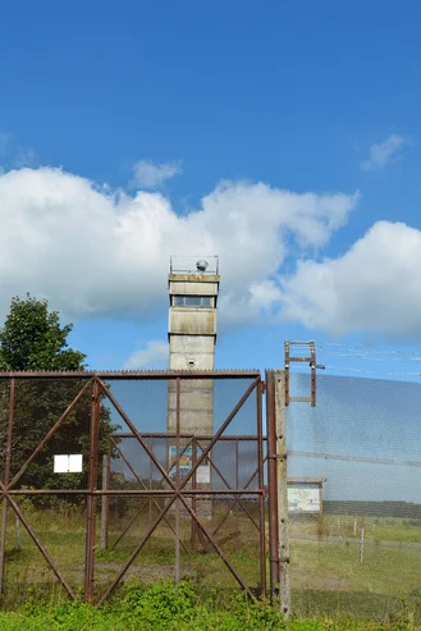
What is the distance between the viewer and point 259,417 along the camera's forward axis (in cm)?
878

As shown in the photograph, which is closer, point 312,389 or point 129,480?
point 312,389

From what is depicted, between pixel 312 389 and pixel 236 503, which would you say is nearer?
pixel 312 389

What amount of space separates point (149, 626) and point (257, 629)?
136cm

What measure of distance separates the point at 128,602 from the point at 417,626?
3.76 m

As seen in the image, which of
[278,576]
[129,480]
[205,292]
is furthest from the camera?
[205,292]

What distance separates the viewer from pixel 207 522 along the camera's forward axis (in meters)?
15.0

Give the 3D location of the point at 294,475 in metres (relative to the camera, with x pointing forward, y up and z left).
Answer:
(8.60, -2.20, -1.16)

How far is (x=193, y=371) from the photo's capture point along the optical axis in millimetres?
8941

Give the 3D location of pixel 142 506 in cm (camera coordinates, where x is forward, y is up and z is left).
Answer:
(1377, -420, 149)

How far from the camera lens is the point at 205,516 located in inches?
637

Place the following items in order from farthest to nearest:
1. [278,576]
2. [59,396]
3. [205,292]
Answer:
[205,292]
[59,396]
[278,576]

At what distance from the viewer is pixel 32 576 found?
391 inches

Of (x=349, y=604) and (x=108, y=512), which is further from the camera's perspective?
(x=108, y=512)

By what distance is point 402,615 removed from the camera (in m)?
8.12

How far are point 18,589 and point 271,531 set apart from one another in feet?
12.1

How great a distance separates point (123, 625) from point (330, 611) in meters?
2.73

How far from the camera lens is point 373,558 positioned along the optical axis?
8.41 metres

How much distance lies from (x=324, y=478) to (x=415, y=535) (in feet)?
4.98

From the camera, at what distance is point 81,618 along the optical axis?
8.01 meters

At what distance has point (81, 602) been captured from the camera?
854 cm

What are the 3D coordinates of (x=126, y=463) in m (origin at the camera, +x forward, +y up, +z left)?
(13.60, -3.24, 1.84)

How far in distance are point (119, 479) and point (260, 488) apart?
574 cm
